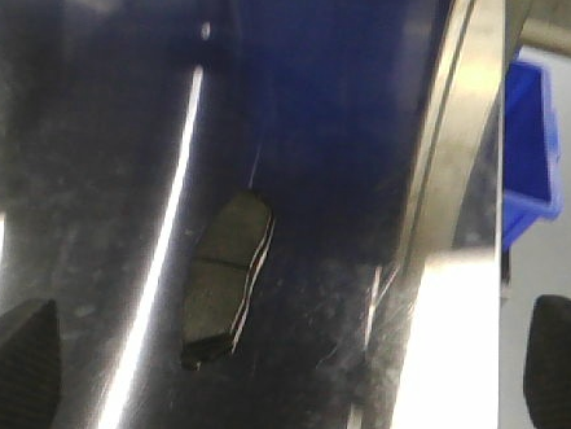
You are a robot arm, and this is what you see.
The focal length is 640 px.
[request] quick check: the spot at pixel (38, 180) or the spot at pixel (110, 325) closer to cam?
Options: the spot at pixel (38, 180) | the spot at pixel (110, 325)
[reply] the spot at pixel (110, 325)
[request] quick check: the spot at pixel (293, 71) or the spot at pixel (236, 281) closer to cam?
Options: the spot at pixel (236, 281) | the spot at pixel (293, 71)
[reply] the spot at pixel (236, 281)
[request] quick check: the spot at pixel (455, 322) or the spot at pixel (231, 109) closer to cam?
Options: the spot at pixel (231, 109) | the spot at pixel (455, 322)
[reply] the spot at pixel (455, 322)
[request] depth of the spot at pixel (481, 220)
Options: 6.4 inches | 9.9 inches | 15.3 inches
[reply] 15.3 inches
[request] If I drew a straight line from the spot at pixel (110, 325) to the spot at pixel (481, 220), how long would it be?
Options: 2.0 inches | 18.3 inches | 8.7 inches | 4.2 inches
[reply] 8.7 inches
